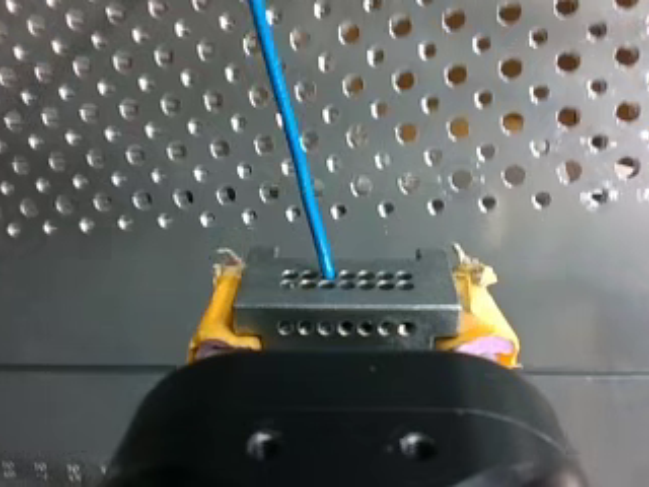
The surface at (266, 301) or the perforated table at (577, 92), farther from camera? the perforated table at (577, 92)
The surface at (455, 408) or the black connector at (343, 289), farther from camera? the black connector at (343, 289)
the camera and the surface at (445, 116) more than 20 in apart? no
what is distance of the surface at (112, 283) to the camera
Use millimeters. about 288 mm
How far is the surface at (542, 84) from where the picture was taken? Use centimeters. about 23 cm
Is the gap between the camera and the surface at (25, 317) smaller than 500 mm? yes
